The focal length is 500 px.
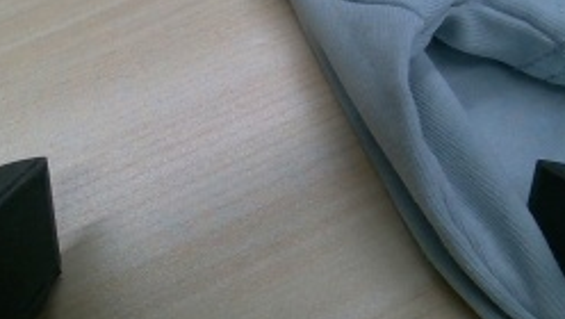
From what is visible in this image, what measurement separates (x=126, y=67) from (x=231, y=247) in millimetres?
52

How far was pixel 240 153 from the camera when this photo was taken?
110 millimetres

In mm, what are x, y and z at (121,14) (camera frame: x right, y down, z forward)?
(-42, -38, 125)

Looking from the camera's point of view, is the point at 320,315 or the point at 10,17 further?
the point at 10,17

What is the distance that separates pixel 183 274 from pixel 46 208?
1.20 inches

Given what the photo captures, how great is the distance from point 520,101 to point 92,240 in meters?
0.09

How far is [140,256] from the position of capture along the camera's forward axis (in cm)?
9.9

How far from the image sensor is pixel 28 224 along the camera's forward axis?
0.07 meters

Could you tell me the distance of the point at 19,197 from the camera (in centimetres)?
7.3

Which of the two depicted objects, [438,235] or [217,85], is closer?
[438,235]

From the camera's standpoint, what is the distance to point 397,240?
0.10 m

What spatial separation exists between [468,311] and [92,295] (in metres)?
0.07

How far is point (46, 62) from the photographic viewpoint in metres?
0.12

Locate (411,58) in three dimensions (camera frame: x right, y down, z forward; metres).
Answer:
(0.024, -0.020, 0.097)

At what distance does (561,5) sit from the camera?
12.0cm

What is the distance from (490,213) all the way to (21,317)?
3.13 inches

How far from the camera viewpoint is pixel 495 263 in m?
0.09

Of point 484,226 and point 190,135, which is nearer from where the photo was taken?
point 484,226

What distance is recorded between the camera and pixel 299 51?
12.4 centimetres

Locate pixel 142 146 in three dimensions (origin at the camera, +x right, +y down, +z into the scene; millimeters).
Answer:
(-32, -3, 109)

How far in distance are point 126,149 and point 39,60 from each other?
0.03 m
